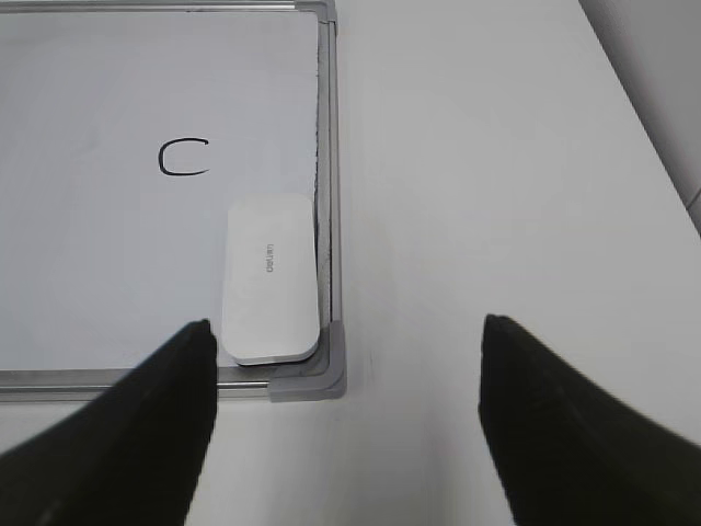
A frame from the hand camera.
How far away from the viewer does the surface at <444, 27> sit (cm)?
58.7 centimeters
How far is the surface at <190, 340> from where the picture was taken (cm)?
10.4 centimeters
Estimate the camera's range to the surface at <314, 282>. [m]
0.354 meters
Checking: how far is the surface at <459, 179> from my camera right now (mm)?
451 millimeters
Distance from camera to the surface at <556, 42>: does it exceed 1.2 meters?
no
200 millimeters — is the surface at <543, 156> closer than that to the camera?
no
